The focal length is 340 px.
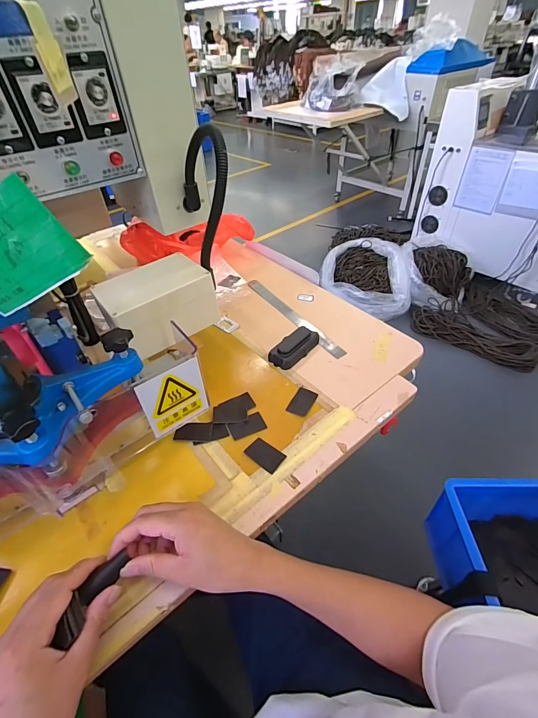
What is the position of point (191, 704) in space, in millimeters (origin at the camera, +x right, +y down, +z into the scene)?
(-121, 539, 530)

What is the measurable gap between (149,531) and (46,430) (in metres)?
0.149

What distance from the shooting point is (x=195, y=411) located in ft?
1.517

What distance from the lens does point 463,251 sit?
2118 millimetres

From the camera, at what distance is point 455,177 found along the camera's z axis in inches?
76.08

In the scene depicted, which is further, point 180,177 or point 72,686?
point 180,177

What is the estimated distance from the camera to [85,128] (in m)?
0.449

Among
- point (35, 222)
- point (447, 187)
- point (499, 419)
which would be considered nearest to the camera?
point (35, 222)

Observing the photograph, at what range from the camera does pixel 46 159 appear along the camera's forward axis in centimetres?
44.2

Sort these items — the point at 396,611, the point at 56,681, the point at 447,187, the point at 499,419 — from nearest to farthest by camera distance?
the point at 56,681 → the point at 396,611 → the point at 499,419 → the point at 447,187

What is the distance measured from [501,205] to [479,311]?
58.2 centimetres

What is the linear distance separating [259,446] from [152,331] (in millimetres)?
232

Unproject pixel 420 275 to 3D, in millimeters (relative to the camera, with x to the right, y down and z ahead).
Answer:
(873, -483, 1959)

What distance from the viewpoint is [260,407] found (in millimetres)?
552

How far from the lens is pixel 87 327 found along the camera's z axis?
0.659 m

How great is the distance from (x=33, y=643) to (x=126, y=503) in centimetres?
16.7

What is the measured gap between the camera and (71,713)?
0.945 ft

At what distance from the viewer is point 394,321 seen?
196.2 centimetres

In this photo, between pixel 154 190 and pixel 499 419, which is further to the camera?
pixel 499 419

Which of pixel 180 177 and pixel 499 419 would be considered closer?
pixel 180 177

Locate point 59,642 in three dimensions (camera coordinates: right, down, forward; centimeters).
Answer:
(-18.8, 25.4, 30.4)

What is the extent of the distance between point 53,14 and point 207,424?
53.1 centimetres

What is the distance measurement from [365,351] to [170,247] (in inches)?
19.78
